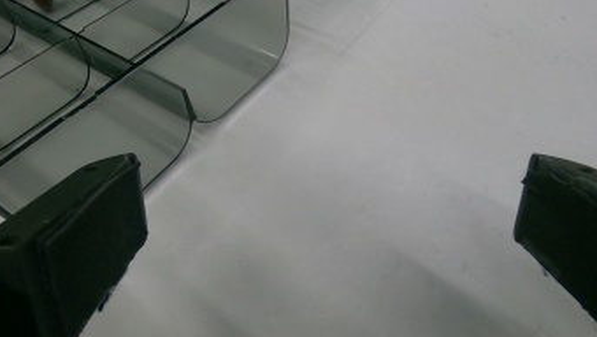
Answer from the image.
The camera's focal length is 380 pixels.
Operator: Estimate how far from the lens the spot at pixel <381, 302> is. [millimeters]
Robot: 109 millimeters.
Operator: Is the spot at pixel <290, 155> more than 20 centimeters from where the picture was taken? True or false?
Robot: False.
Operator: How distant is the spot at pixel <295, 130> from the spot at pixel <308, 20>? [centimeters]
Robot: 7.4 centimeters.
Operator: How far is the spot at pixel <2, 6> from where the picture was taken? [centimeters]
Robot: 16.8 centimeters.
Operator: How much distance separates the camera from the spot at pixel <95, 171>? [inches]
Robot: 2.8 inches.
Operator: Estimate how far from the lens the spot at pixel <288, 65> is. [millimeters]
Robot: 170 millimeters.
